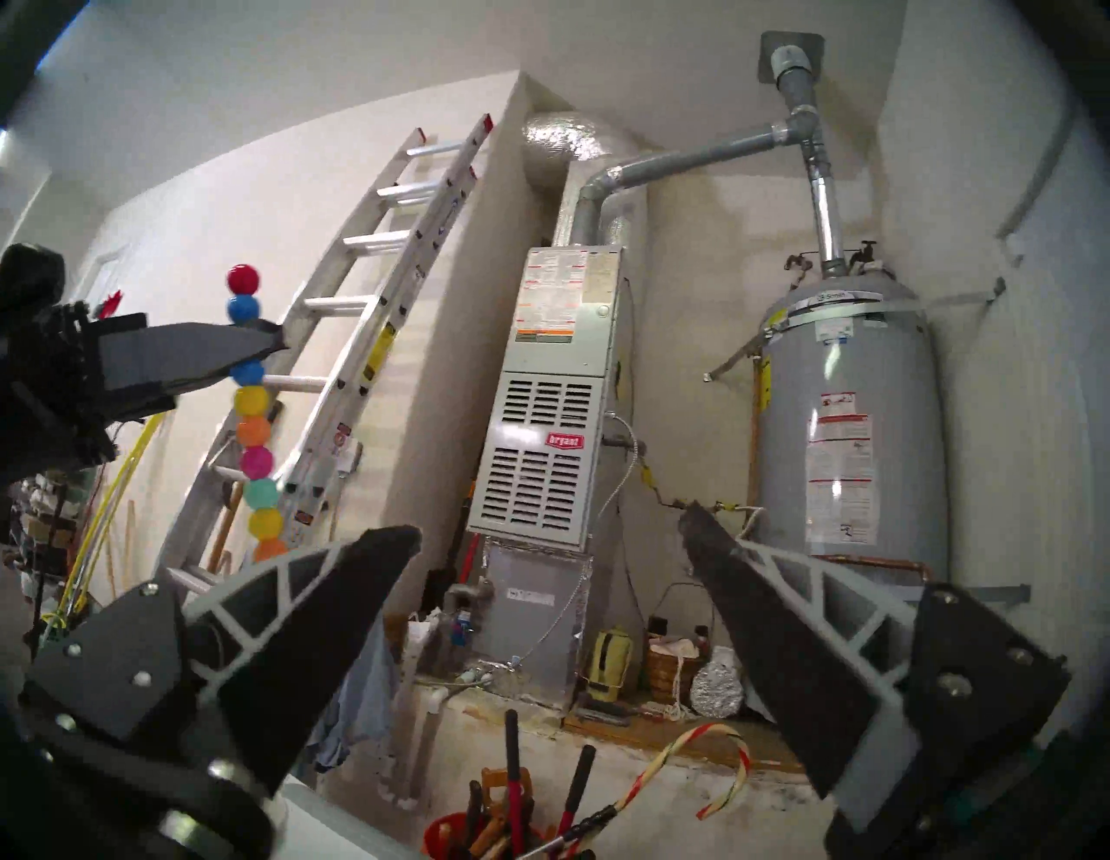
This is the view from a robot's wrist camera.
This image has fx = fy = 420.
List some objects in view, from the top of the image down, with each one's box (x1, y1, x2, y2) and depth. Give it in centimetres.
1. metal vent pipe: [570, 45, 847, 277]; 148.9 cm
2. aluminum ladder: [155, 114, 493, 596]; 101.6 cm
3. gray water heater: [755, 271, 948, 583]; 115.1 cm
4. blue cloth: [307, 615, 398, 772]; 85.9 cm
5. wicker basket: [644, 647, 707, 707]; 124.1 cm
6. silver foil ball: [690, 661, 744, 719]; 120.5 cm

